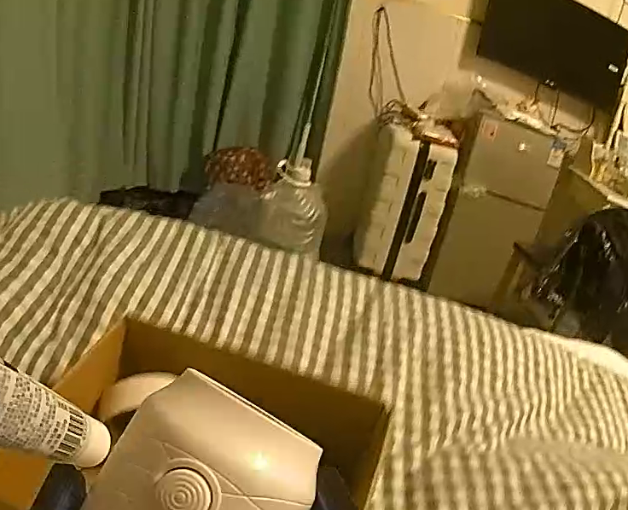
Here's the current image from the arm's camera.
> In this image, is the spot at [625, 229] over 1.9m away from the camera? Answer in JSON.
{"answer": false}
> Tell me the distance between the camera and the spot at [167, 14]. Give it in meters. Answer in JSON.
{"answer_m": 2.13}
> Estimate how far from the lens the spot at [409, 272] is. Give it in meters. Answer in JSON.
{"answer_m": 2.16}
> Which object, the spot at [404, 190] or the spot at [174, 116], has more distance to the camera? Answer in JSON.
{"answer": "spot at [174, 116]"}
